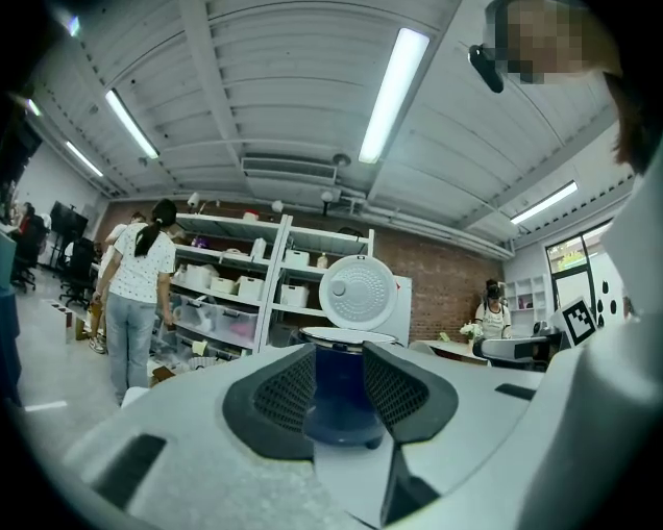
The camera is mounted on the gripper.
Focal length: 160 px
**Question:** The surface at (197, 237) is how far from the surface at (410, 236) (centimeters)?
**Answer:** 327.6 cm

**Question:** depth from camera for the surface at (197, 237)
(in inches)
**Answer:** 68.5 in

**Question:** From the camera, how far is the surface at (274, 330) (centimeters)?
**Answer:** 141.2 cm

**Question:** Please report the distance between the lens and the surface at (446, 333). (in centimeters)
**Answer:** 221.2 cm

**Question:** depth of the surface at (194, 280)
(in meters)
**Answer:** 1.415 m

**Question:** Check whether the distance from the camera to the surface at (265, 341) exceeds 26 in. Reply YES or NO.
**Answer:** YES

